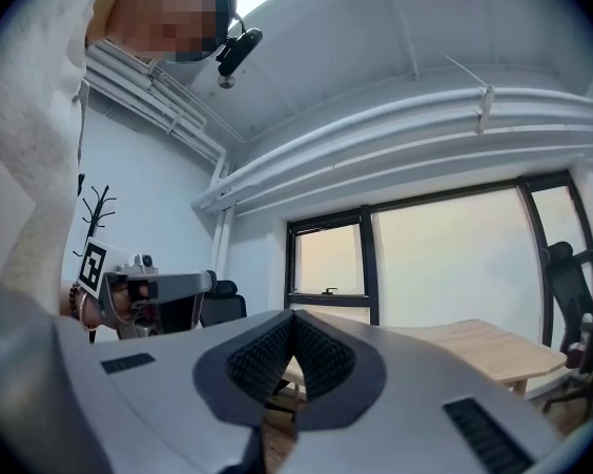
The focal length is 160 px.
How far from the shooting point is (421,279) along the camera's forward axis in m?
1.145

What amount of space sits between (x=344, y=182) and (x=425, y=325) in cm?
145.6

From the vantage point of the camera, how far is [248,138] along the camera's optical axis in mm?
2260

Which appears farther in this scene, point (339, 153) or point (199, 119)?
point (199, 119)

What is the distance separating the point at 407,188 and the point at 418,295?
0.919 m

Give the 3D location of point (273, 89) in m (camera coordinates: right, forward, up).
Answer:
(-0.292, 1.603, 1.930)

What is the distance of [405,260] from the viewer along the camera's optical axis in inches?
49.67

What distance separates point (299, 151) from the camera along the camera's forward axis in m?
1.109

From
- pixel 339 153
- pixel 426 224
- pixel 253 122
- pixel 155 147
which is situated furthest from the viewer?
pixel 253 122

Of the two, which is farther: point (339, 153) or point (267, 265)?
point (267, 265)

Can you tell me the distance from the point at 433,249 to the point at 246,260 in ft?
6.388

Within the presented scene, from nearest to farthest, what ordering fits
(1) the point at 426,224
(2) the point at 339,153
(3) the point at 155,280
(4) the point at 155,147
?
(3) the point at 155,280
(2) the point at 339,153
(1) the point at 426,224
(4) the point at 155,147

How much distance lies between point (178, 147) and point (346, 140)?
2.307 meters

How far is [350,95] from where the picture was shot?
4.894 ft

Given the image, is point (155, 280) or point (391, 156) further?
point (391, 156)

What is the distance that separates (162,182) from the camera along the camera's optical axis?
5.314 ft

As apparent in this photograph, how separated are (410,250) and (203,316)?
1.820 meters

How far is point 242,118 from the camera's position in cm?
199.1

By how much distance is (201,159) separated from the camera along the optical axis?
2.138m

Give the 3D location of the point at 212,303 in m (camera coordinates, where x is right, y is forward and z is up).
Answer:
(-0.706, 1.205, -0.568)

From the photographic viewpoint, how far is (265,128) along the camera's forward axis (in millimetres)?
2194

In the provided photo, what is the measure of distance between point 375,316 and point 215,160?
271.7 centimetres

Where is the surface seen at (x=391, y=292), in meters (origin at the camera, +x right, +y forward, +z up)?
(0.845, 1.258, -0.501)
